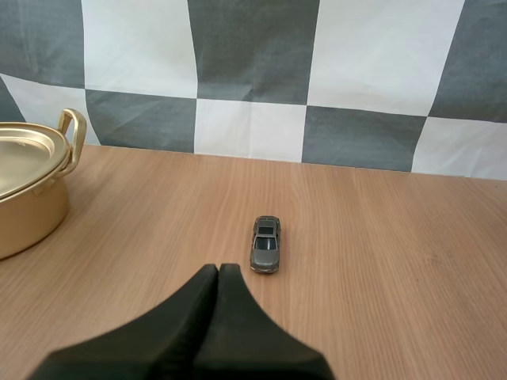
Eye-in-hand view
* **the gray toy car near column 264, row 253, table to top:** 2.3 cm
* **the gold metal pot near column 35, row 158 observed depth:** 29.6 cm
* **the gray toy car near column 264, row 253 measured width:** 2.5 cm
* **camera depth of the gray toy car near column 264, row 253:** 27.2 cm
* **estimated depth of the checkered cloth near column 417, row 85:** 37.9 cm
